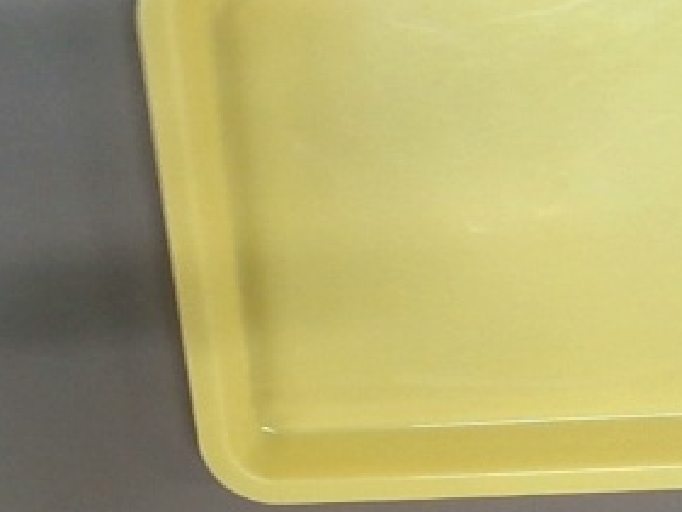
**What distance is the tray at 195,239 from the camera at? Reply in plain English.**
40.7 cm from the camera.

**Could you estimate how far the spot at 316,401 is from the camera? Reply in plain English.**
The camera is 46.3 cm from the spot at 316,401.

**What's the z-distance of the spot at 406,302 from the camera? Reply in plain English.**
Estimated at 44.5 cm.

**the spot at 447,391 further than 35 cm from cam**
yes

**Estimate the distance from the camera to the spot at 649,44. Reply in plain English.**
Somewhere near 40.7 cm.

